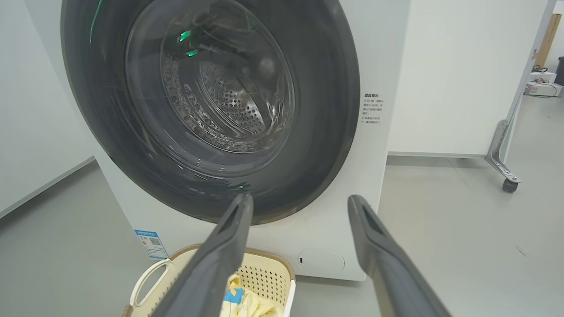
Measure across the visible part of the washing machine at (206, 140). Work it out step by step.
Actual span: about 47.7 cm
Edge pixels: (96, 140), (387, 140)
Span in the image = 387 - 96 = 291 px
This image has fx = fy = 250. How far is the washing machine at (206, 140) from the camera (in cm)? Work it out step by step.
Distance = focal length * actual span / span in the image = 250 * 47.7 / 291 = 41.0 cm
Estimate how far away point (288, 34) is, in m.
0.297
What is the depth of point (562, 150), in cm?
112.4
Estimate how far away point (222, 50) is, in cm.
36.1
